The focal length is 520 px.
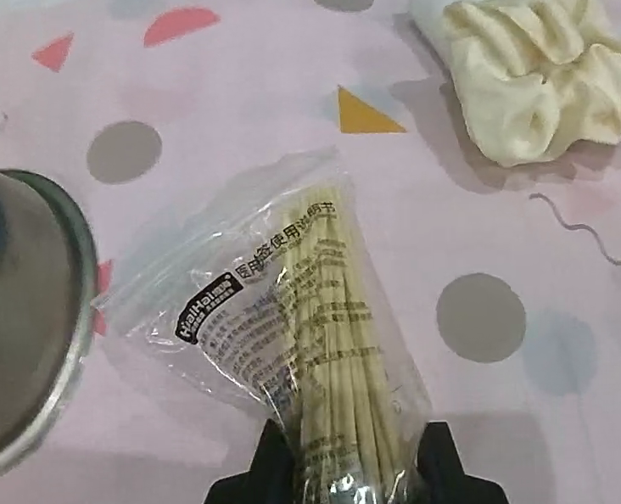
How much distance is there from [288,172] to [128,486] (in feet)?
0.405

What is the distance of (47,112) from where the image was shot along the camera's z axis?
0.213 m

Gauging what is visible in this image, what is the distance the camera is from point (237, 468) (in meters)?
0.147

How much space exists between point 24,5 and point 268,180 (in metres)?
0.209

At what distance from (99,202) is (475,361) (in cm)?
14.9

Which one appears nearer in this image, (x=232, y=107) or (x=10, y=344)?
(x=10, y=344)

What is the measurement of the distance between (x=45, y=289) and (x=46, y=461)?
56mm

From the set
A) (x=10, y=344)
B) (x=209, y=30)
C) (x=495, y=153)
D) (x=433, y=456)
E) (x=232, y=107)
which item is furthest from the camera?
(x=209, y=30)

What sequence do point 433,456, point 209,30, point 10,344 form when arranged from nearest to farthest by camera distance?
point 433,456, point 10,344, point 209,30

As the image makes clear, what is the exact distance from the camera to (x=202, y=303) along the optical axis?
144 millimetres

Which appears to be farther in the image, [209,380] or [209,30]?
[209,30]

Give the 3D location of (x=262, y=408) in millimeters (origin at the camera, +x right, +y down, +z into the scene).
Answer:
(-15, 48, 155)

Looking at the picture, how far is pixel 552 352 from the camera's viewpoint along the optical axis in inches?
6.46

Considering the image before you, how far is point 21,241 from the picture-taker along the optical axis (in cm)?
15.3

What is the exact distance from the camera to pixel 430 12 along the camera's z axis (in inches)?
8.42

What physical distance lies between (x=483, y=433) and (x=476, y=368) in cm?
2.2

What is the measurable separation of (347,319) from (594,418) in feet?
0.328

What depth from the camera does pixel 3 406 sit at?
14.1 cm

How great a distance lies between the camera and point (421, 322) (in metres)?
0.169

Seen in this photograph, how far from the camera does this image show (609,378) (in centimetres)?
15.9

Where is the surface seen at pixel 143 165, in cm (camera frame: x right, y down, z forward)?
(-6.6, -3.5, 19.7)

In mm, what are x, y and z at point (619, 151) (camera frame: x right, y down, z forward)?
(141, -50, 208)

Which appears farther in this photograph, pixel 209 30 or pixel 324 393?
pixel 209 30
